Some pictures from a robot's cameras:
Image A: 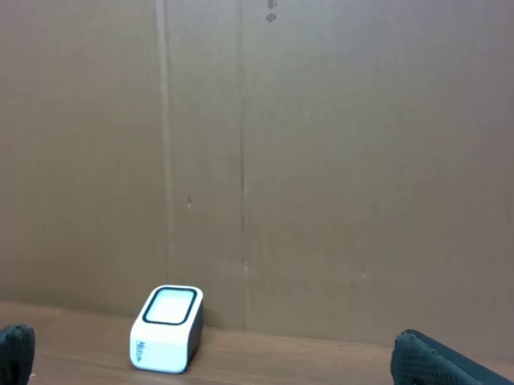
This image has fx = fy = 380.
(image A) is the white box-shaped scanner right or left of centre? left
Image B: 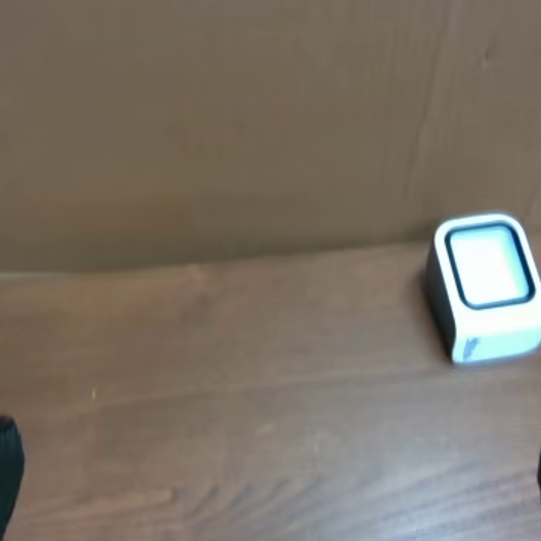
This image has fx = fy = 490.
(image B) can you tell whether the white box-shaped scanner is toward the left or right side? right
